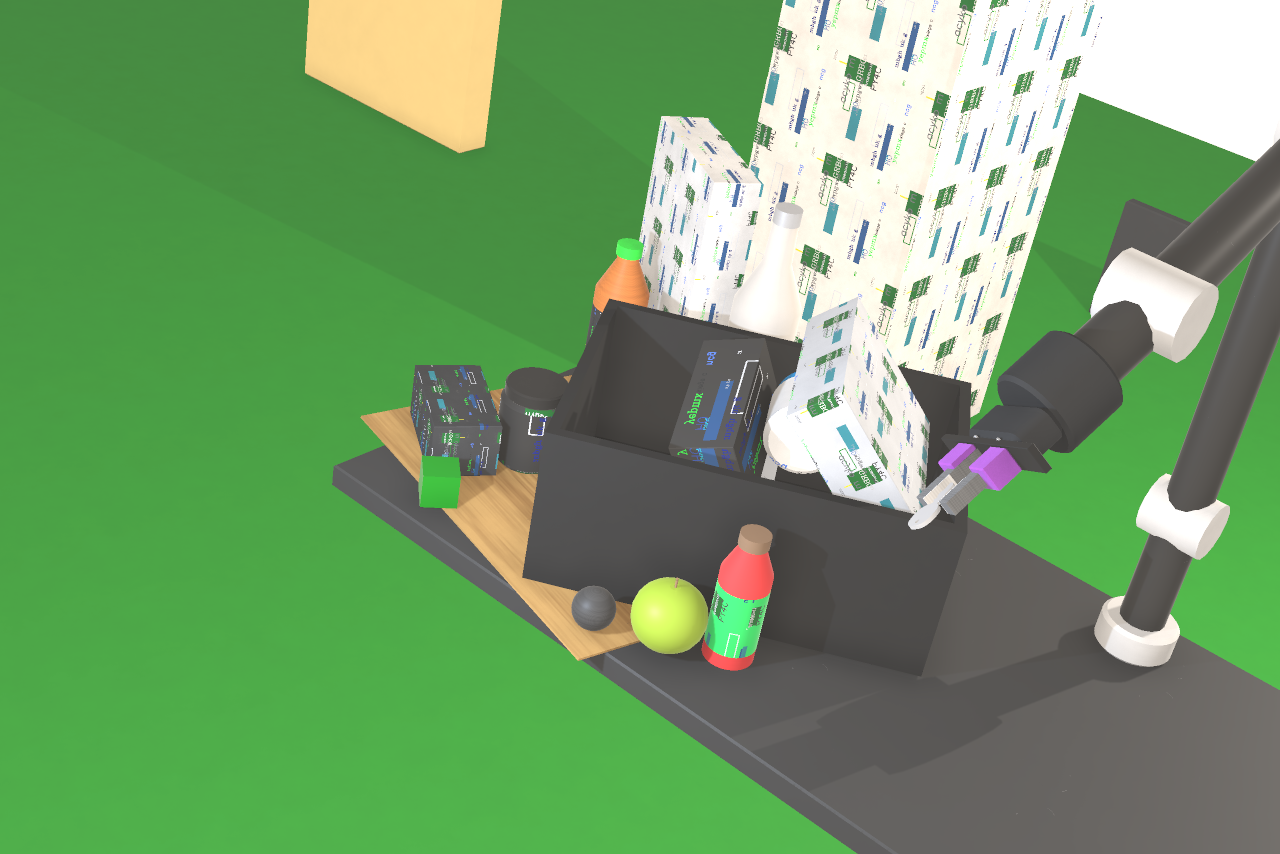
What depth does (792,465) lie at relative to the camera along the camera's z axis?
65.93 inches

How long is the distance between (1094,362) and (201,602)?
2.036 m

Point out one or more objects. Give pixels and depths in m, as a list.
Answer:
- box (456, 417): 1.745 m

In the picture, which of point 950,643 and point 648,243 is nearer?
point 950,643

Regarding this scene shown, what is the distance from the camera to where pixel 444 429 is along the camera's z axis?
5.667 feet

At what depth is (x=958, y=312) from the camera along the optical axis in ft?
11.524

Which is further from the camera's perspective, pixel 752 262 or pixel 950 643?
pixel 752 262

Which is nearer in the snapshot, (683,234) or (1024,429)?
(1024,429)

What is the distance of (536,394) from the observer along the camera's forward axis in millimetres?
1745

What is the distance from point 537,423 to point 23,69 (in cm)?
353.4

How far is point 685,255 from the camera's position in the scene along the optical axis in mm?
1837

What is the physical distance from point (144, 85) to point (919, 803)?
392.7cm

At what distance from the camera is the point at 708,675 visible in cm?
155.1

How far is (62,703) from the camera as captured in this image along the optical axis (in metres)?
2.579

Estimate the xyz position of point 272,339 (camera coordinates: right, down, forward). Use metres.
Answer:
(-0.809, -0.193, 3.641)

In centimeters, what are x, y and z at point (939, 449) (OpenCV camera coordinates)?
(32.6, 2.4, 180.1)

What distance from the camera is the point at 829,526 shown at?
1536 mm

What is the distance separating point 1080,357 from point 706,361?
619mm
